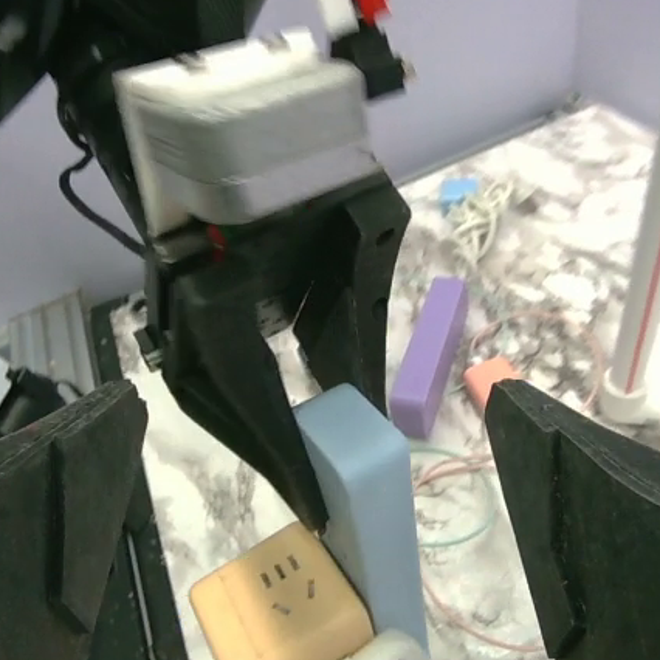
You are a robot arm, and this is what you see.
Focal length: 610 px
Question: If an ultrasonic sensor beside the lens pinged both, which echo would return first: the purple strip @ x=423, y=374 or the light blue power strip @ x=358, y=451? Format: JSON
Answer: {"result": "the light blue power strip"}

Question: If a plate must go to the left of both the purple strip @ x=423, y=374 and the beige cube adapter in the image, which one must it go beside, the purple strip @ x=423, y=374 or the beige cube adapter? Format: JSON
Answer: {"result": "the beige cube adapter"}

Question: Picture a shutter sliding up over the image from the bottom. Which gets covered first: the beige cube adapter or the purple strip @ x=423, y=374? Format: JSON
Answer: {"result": "the beige cube adapter"}

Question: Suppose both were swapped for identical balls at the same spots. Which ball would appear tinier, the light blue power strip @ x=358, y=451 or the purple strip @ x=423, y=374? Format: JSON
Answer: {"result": "the purple strip"}

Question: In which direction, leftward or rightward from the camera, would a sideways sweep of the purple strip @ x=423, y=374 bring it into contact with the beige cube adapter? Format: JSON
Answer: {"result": "leftward"}

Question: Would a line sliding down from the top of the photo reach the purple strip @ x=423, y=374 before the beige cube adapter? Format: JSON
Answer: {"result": "yes"}

